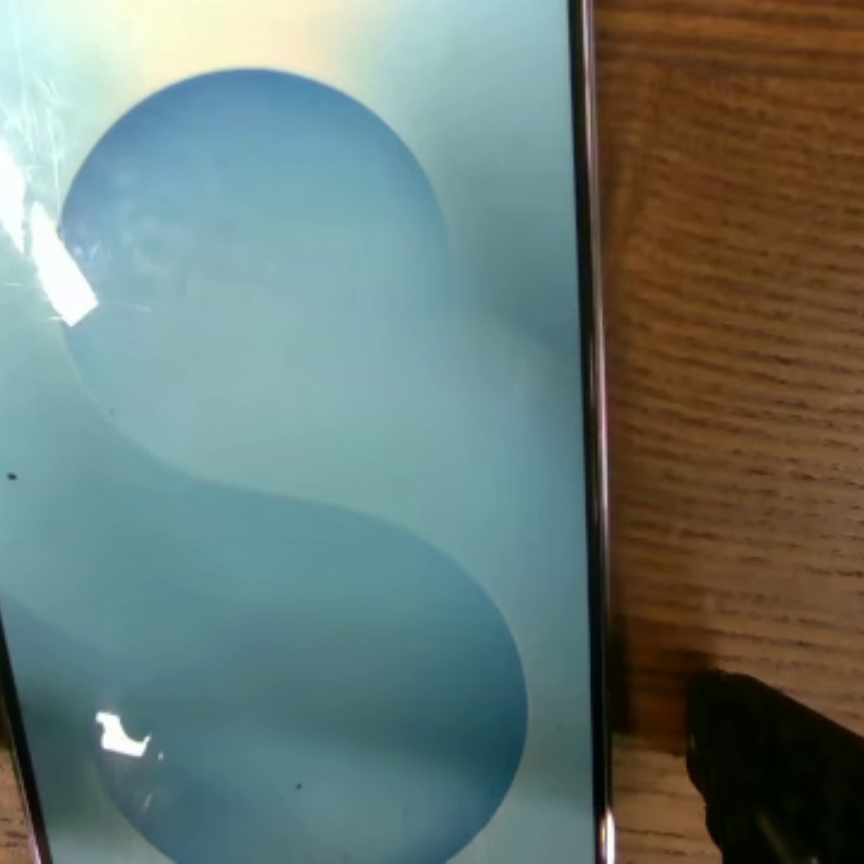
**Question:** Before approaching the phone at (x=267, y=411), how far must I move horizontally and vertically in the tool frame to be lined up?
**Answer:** left by 7 millimeters, up by 36 millimeters

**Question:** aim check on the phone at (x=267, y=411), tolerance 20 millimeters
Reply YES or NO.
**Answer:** NO

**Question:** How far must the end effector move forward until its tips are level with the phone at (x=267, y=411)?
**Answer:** 9 millimeters

